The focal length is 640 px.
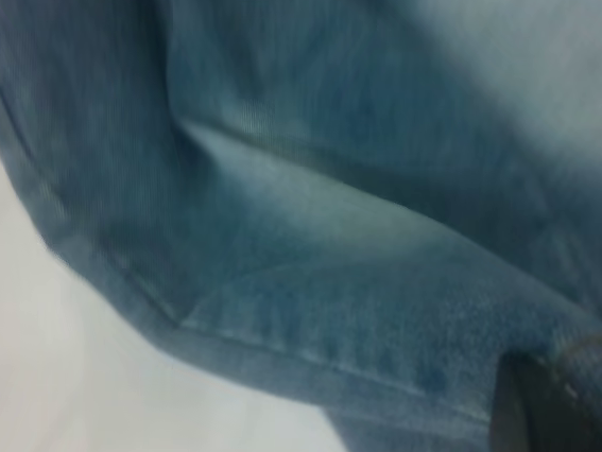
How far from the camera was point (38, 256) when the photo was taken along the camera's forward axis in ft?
1.270

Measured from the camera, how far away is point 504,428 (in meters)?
0.110

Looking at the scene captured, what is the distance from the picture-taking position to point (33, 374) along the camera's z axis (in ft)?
1.211

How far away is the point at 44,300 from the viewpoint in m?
0.377

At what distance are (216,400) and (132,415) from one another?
53 millimetres

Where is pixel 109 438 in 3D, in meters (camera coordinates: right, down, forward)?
(-0.097, 0.108, 0.330)

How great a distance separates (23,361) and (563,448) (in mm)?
348

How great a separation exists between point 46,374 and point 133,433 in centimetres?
7.2

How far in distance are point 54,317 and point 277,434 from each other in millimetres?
160

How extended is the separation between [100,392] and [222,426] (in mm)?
81

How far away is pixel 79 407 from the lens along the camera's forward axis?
348mm

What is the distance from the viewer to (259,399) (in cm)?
29.4

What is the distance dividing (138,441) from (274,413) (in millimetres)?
80

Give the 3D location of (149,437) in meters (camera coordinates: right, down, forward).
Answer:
(-0.075, 0.104, 0.321)

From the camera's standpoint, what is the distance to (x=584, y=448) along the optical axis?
9.0 centimetres

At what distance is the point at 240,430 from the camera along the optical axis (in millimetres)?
297

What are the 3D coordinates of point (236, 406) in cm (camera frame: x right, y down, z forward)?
(-3.0, 8.4, 30.1)

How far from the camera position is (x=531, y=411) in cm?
9.9
